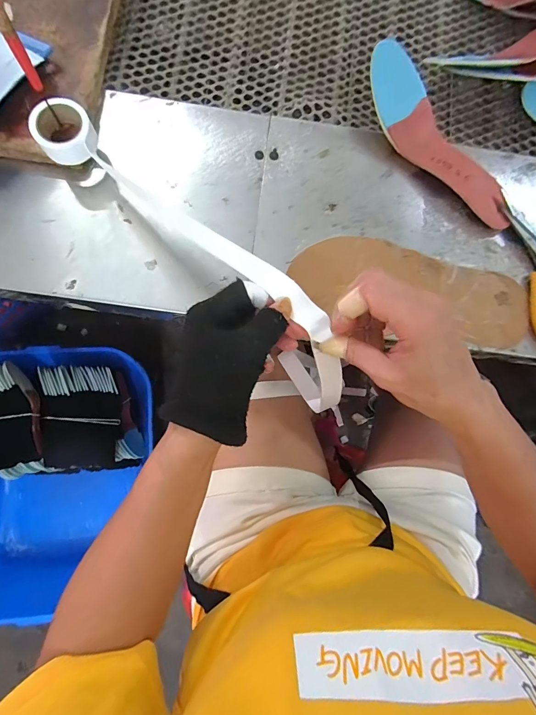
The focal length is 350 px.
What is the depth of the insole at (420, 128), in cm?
36.6
